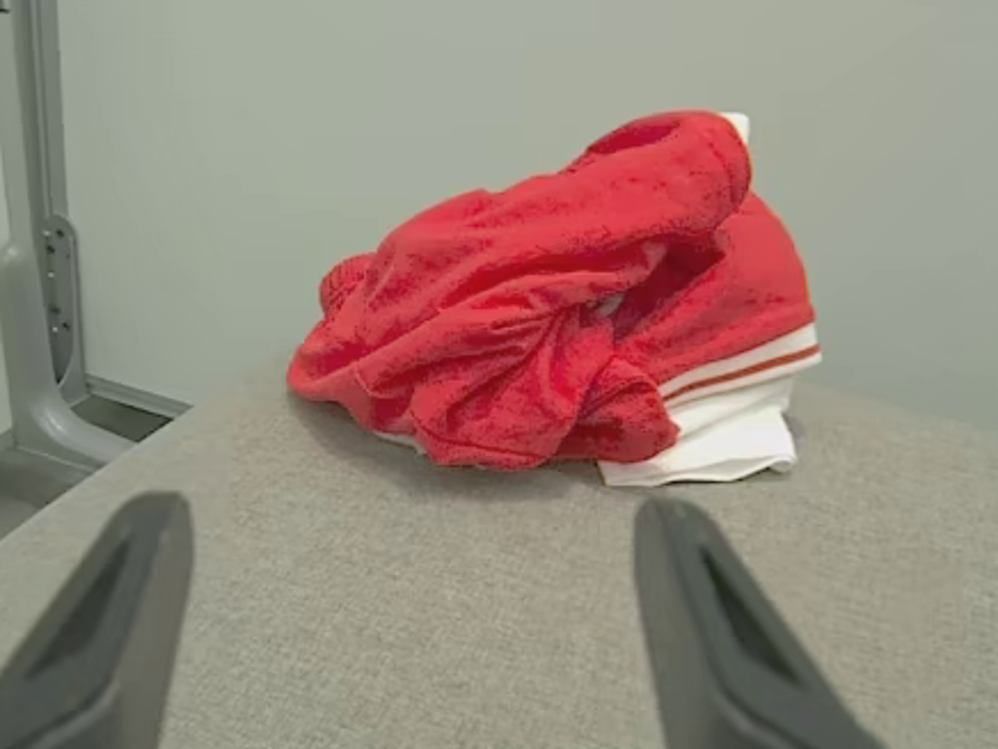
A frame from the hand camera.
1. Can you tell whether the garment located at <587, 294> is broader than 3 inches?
Yep
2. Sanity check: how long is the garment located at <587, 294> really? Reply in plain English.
About 7.5 inches, I think.
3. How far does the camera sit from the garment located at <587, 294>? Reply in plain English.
Looks like 15.4 inches.
